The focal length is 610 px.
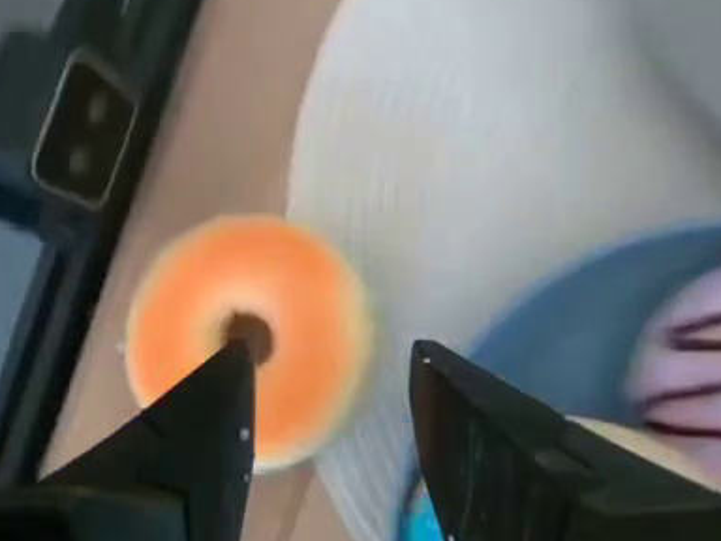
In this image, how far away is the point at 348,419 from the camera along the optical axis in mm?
206

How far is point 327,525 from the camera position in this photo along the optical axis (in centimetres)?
20.6

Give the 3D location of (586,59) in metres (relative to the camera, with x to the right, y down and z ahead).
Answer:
(0.075, -0.071, 0.218)

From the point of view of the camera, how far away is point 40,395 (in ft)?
0.66

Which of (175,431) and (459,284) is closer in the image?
(175,431)

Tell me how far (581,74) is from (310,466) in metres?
0.16

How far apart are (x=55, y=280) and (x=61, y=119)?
0.203ft

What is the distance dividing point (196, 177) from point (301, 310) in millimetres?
72

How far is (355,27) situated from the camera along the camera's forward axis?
0.22m

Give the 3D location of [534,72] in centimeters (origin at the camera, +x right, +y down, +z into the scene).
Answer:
(5.8, -6.7, 21.8)

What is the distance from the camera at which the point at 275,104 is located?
0.735ft

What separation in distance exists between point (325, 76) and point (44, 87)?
0.321 ft

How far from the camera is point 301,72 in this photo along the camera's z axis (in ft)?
0.74

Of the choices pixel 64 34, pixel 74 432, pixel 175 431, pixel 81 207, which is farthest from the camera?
pixel 74 432

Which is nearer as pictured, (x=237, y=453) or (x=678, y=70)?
(x=237, y=453)

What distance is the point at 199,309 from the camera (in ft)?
0.61

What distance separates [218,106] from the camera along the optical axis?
0.735ft

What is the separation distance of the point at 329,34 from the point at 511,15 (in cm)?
6.3

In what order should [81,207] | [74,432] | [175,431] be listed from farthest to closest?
[74,432], [81,207], [175,431]

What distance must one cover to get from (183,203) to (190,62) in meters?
0.05

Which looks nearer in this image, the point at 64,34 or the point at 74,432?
the point at 64,34

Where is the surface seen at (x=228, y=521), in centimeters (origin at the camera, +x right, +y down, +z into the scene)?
(-1.7, 3.3, 7.8)

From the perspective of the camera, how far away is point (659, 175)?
212 mm
